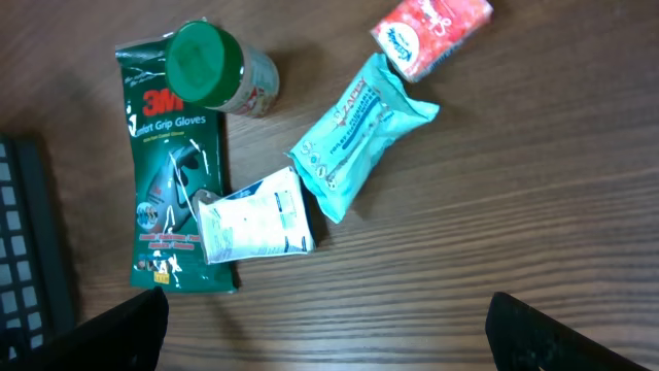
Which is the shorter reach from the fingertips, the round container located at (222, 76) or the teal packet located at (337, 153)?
The teal packet.
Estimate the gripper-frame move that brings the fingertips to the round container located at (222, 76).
8.2 cm left, then 3.9 cm up, then 20.0 cm forward.
